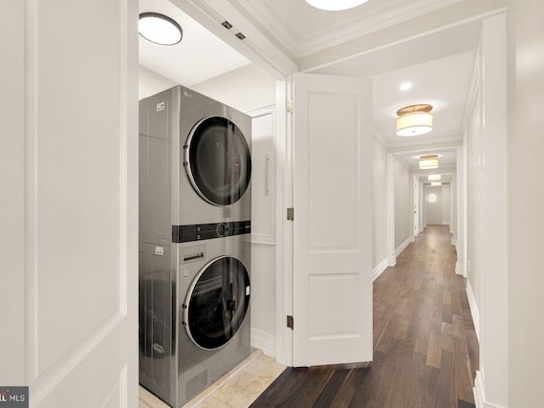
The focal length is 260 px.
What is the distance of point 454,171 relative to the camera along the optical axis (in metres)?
8.31

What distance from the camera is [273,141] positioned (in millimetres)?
2163

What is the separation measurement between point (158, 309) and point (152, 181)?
83 centimetres

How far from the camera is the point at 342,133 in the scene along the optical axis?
2002 mm

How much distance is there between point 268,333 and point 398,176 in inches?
211

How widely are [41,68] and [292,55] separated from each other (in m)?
1.93

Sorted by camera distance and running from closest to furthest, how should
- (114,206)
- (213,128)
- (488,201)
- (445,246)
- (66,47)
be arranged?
(66,47), (114,206), (488,201), (213,128), (445,246)

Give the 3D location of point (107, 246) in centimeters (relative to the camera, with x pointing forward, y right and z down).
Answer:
(69, -44, 11)

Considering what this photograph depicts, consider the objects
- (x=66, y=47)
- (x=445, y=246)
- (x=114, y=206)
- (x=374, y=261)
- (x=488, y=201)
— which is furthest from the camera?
(x=445, y=246)

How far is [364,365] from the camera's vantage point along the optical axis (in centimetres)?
207

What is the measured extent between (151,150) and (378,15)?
1.74 meters

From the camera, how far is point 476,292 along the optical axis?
9.44 ft

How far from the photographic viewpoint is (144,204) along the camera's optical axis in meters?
1.75

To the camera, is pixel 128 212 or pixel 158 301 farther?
pixel 158 301

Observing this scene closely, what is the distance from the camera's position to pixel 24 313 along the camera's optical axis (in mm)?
443

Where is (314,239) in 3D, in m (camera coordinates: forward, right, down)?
(1.99, 0.32, 0.27)

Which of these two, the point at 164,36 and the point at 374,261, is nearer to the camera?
the point at 164,36

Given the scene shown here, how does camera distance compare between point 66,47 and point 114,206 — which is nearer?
point 66,47

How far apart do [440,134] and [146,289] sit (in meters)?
5.12

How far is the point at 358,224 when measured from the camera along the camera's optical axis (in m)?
2.02

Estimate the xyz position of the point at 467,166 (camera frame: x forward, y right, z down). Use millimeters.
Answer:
(3899, 2883, -551)

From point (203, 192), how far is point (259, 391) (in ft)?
4.61

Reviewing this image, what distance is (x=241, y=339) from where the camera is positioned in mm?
2087
